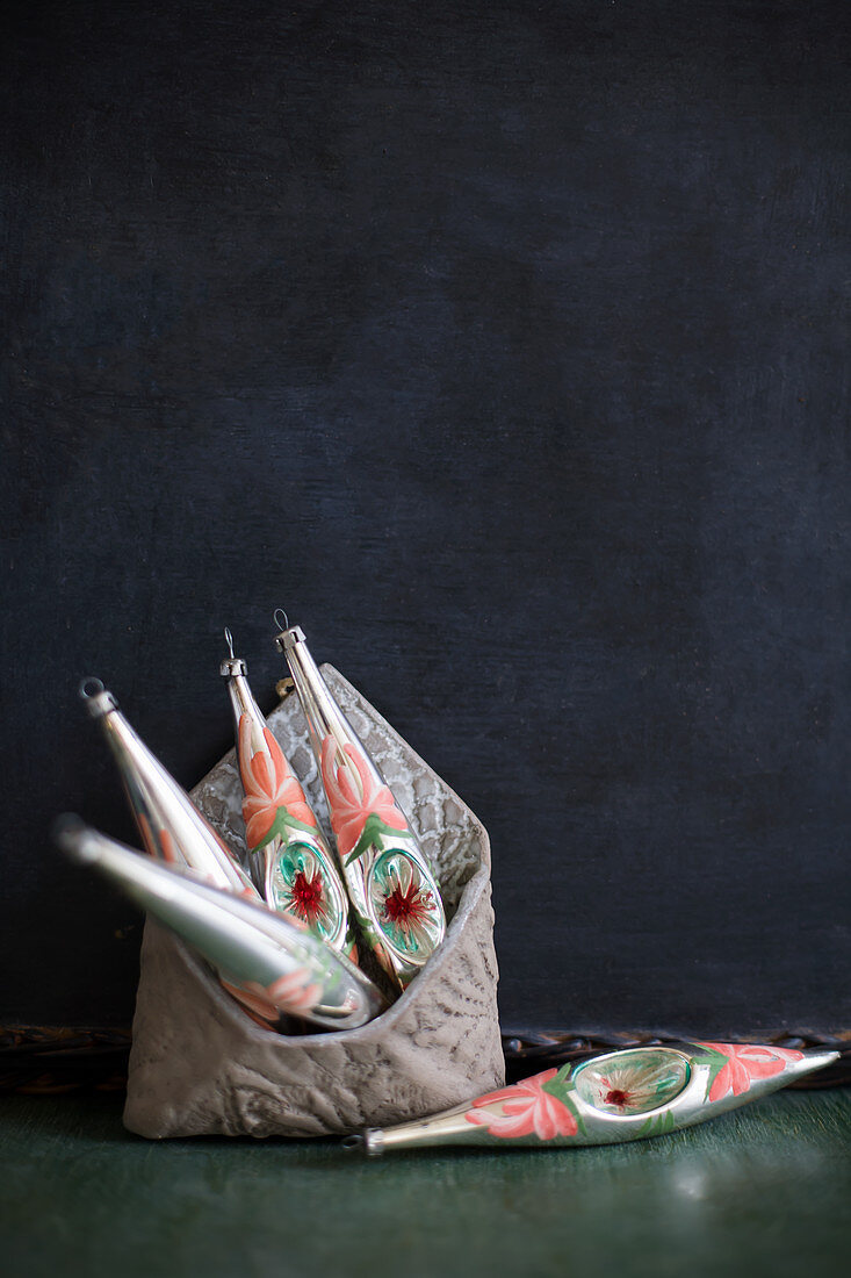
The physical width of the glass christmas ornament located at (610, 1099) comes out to 26 millimeters.
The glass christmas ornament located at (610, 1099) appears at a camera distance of 356 millimeters.
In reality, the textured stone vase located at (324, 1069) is 119 millimeters wide.
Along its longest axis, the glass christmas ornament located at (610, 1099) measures 148 millimeters.
